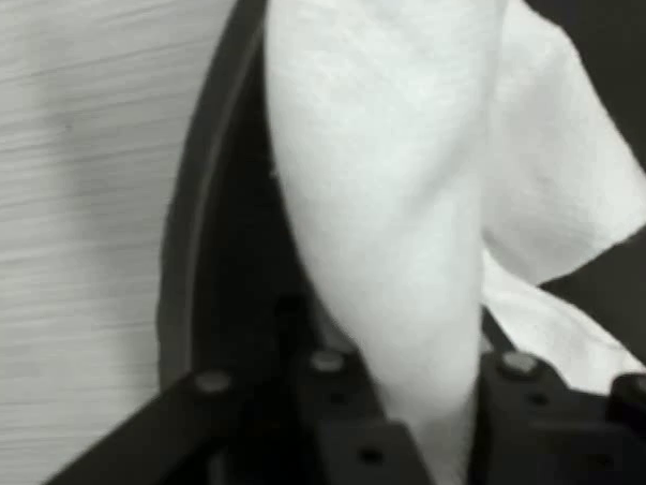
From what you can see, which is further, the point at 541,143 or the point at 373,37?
the point at 541,143

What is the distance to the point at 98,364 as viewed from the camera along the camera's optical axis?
0.773ft

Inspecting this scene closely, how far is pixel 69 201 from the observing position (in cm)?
21.5

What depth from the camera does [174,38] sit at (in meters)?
0.192

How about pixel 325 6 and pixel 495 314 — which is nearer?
pixel 325 6

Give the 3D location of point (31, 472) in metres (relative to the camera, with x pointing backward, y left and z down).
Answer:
(-0.258, 0.099, 0.078)

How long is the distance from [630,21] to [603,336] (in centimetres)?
7.1

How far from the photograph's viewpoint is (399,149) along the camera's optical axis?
12.2 cm

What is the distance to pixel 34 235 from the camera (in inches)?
8.70

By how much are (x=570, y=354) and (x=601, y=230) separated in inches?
1.15

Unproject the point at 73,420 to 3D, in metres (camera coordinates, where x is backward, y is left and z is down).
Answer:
(-0.246, 0.081, 0.057)

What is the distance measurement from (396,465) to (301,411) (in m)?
0.023

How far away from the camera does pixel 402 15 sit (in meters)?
0.117

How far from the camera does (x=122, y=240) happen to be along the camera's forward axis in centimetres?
21.7

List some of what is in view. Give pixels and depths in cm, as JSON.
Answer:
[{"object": "towel", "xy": [388, 89], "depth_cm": 12.0}]

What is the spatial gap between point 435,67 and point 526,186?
0.065 m

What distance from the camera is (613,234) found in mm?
180
